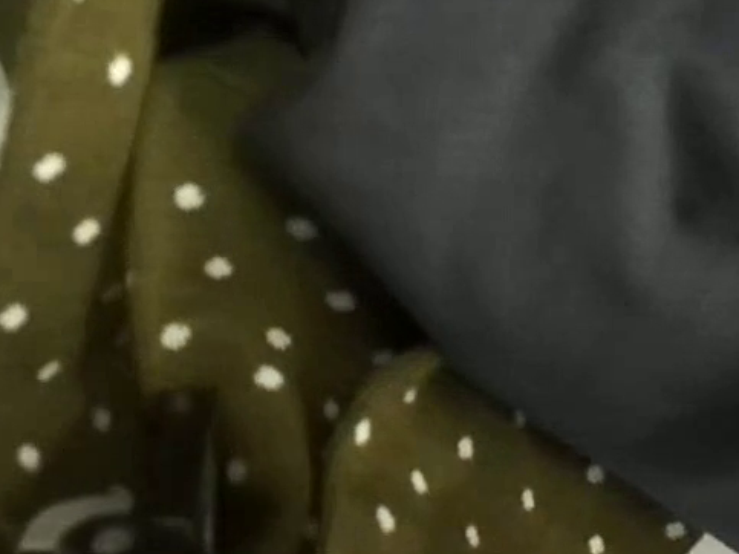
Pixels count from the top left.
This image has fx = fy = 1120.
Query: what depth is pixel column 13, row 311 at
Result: 14.0cm.
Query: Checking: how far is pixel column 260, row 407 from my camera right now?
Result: 15.0cm.
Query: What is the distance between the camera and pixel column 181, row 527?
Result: 12.2cm.
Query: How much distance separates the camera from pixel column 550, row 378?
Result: 14.8cm.
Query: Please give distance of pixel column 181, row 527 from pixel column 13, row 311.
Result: 3.8cm.
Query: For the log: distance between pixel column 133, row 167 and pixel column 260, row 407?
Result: 3.6cm.
